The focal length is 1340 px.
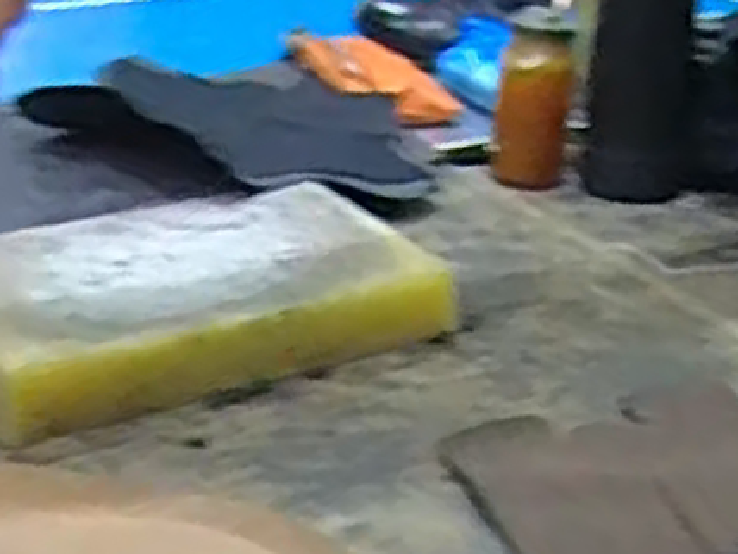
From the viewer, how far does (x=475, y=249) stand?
1.026 metres

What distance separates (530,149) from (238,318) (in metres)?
0.376

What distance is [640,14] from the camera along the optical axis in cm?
109.0

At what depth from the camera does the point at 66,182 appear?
105.5 cm

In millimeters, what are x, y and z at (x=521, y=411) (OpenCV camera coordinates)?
(91, 80, 792)

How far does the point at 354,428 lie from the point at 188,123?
1.522ft

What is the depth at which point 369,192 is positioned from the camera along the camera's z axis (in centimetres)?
106.6

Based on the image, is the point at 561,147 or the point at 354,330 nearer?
the point at 354,330

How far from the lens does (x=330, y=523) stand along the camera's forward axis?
68.7 cm

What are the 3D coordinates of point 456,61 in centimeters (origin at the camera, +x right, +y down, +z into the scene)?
(8.5, -21.0, 129.8)

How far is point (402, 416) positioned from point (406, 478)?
0.066 meters

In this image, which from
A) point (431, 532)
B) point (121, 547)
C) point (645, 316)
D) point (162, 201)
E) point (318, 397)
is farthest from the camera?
point (162, 201)

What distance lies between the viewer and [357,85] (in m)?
1.220

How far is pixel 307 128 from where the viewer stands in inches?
45.01

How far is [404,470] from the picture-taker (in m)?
0.736

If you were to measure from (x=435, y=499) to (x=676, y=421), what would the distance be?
0.157 metres

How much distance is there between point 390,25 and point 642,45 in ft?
1.204

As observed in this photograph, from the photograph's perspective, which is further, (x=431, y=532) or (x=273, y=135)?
(x=273, y=135)

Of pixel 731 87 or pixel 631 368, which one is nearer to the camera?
pixel 631 368

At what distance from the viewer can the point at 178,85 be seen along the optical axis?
1225 mm

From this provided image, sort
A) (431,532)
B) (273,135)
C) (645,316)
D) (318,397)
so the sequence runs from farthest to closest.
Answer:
(273,135) → (645,316) → (318,397) → (431,532)

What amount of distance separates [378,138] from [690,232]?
0.269m

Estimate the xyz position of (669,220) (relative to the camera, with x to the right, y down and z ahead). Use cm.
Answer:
(24.2, -4.6, 106.0)
